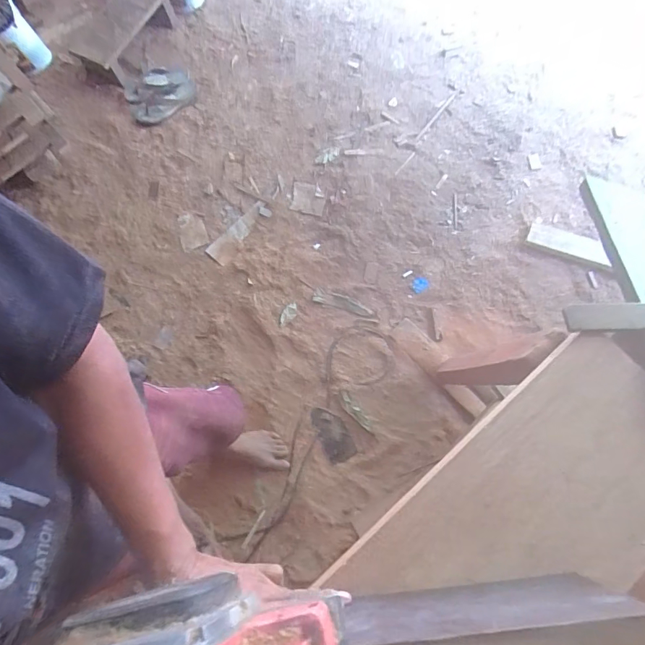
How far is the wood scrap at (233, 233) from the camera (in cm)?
142.4
